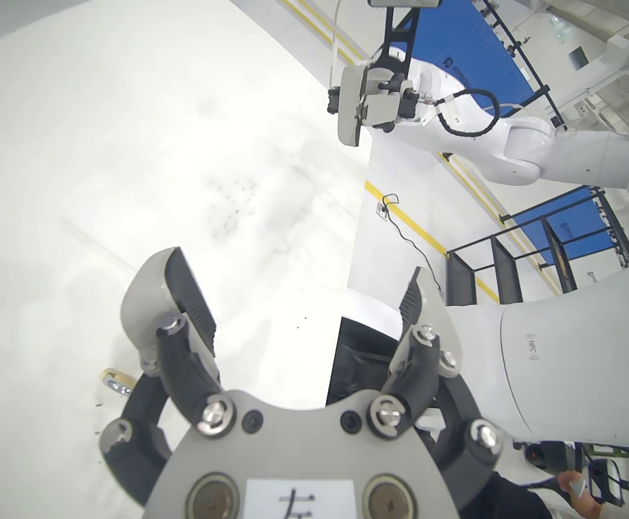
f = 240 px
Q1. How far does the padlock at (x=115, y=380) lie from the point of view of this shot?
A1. It's about 194 millimetres away.

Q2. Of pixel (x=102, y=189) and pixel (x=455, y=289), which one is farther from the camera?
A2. Looks like pixel (x=455, y=289).

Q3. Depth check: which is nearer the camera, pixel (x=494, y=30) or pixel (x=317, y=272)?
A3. Pixel (x=317, y=272) sits closer.

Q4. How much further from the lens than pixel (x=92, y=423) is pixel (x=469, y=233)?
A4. It's 2431 millimetres farther away.

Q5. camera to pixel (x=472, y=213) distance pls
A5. Pixel (x=472, y=213) sits about 2909 millimetres away.

